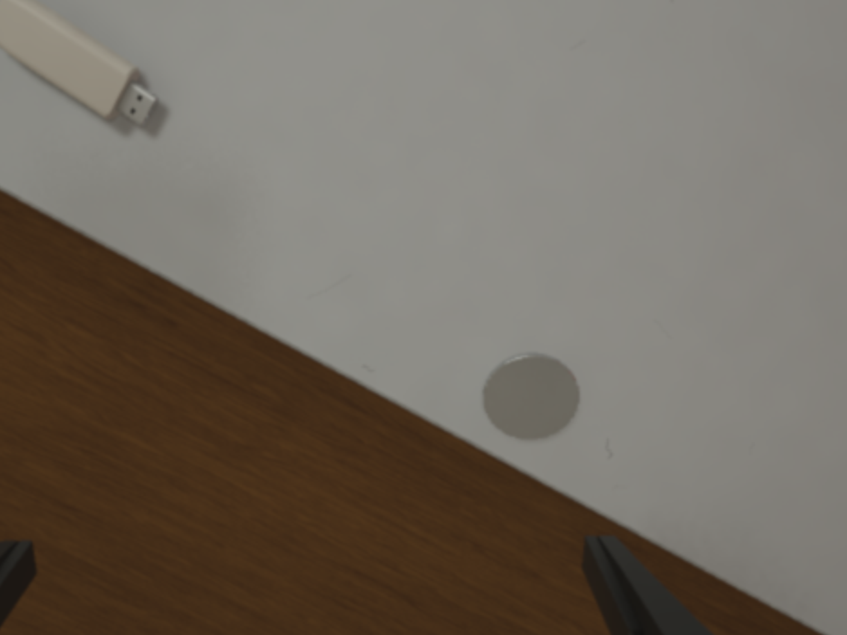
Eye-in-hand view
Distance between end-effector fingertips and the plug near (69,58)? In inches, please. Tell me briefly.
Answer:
The gap is 4.8 in.
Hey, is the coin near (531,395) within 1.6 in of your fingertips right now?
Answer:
No.
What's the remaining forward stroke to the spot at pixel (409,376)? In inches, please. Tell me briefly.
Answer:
2.8 in.
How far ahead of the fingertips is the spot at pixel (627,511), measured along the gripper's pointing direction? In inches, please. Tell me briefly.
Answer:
I'd say 2.7 in.
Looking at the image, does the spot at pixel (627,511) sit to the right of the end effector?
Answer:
Yes.
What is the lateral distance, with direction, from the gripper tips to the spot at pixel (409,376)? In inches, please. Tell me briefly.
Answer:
0.8 in to the right or so.
